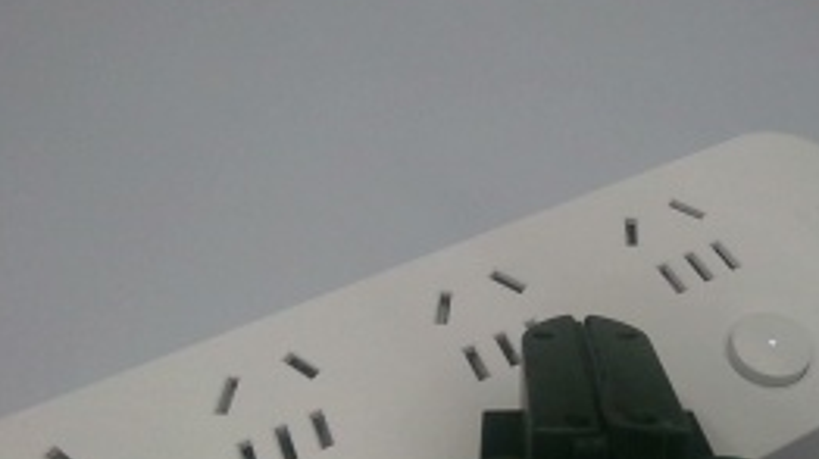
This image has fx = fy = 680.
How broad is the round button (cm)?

1.4 cm

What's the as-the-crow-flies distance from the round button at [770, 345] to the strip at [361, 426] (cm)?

7.4 cm

